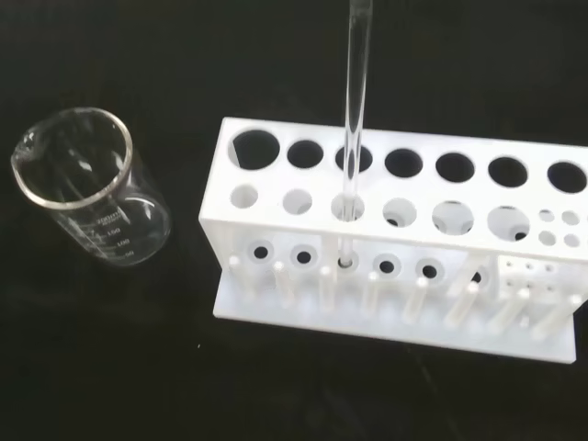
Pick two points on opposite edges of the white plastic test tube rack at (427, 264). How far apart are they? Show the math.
Actual size: about 13.0 cm
Edges: (383, 338), (407, 133)
Size in pixels = sqrt((407 - 383)^2 + (338 - 133)^2) = 206 px
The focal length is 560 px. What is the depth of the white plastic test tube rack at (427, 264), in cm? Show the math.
Depth = focal length * actual size / size in pixels = 560 * 13.0 / 206 = 35.3 cm
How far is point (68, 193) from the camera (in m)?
0.363
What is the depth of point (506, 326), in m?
0.339
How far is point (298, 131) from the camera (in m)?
0.331
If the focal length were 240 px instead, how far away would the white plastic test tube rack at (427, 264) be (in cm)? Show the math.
Depth = focal length * actual size / size in pixels = 240 * 13.0 / 206 = 15.1 cm
